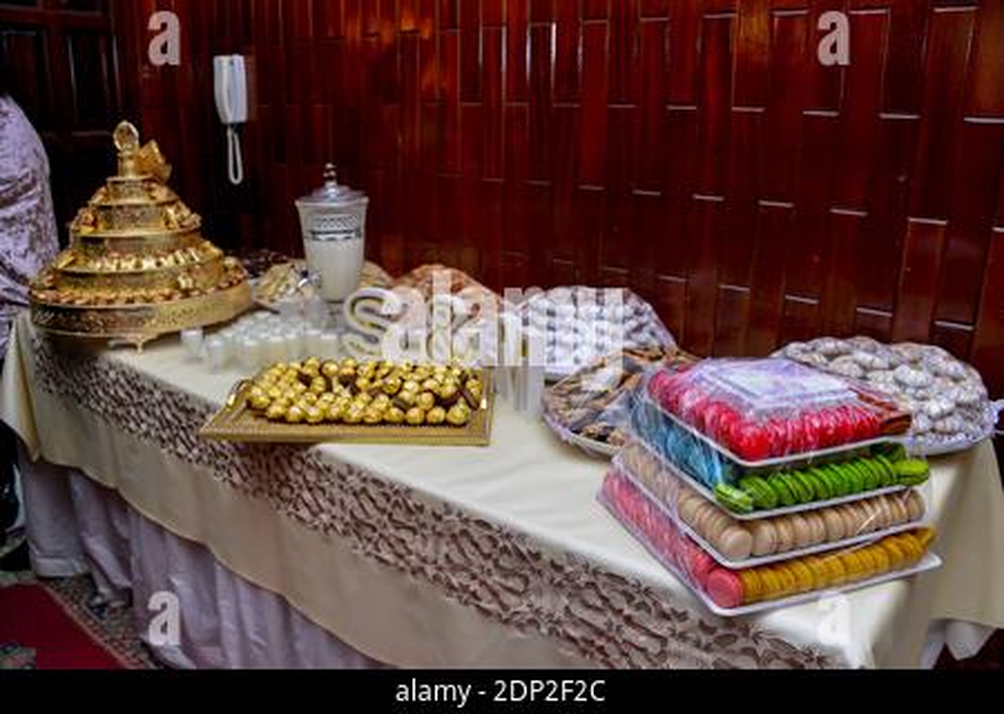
please estimate depth for the surface at [980, 469]
[m] Round it. Answer in JSON. -> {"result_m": 1.9}
please estimate depth for the wall-mounted telephone at [233, 108]
[m] Round it. Answer in JSON. -> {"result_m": 3.2}
please estimate depth for the gold tiered serving stand at [137, 262]
[m] Round it. Answer in JSON. -> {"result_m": 2.4}
please estimate depth for the gold tray at [342, 433]
[m] Round it. Answer in JSON. -> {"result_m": 1.9}
please estimate depth for the plate of cookies at [603, 398]
[m] Round it. Answer in JSON. -> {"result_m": 1.9}
please estimate depth for the surface at [253, 155]
[m] Round it. Answer in JSON. -> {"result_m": 3.3}
